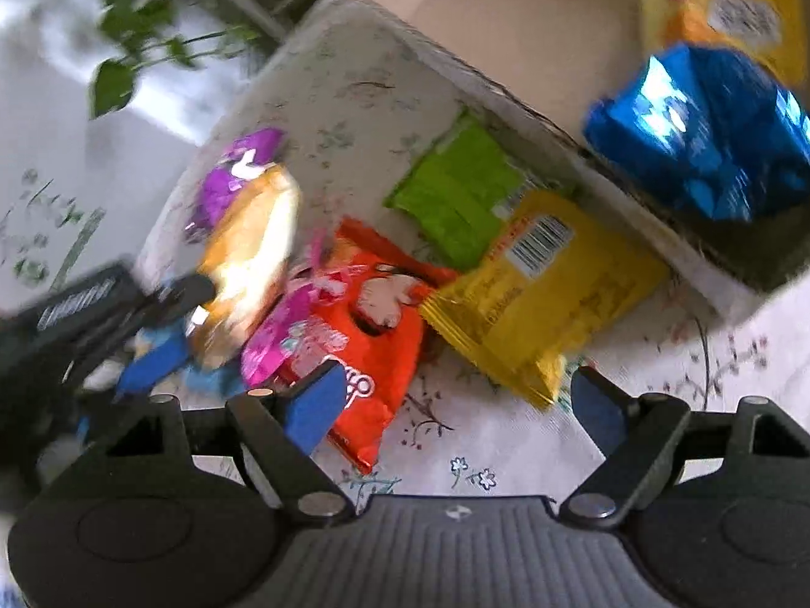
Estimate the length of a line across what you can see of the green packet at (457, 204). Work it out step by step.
True size ≈ 5.6 cm
Endpoints: (427, 238), (505, 153)
Apparent size = √((505 - 427)² + (238 - 153)²) = 115 px
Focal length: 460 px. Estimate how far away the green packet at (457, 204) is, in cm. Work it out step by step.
Depth = focal length · true size / apparent size = 460 · 5.6 / 115 = 22.4 cm
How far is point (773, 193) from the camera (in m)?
0.109
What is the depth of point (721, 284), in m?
0.125
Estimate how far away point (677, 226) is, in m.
0.123
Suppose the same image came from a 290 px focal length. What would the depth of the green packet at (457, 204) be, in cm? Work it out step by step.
Depth = focal length · true size / apparent size = 290 · 5.6 / 115 = 14.1 cm
